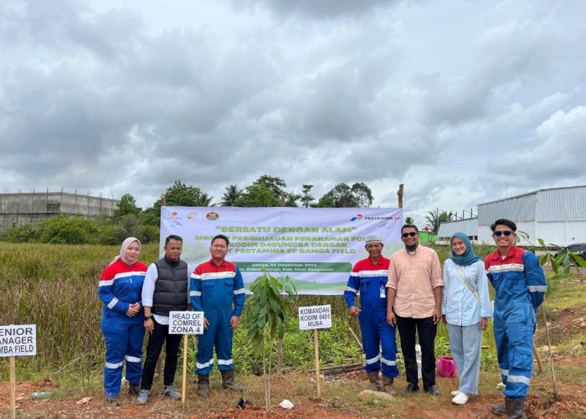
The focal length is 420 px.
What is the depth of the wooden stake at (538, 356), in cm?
529.3
